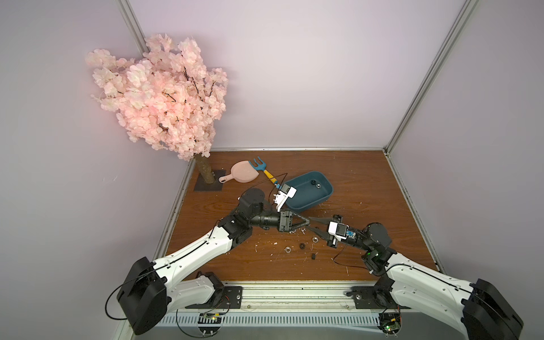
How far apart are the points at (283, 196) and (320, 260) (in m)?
0.368
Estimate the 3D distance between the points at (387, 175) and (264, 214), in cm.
81.8
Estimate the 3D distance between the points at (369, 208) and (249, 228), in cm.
64.6
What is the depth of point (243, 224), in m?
0.609
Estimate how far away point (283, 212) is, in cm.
61.0
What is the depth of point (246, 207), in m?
0.555
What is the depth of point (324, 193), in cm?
104.0
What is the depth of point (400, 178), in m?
1.158
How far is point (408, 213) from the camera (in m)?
0.963
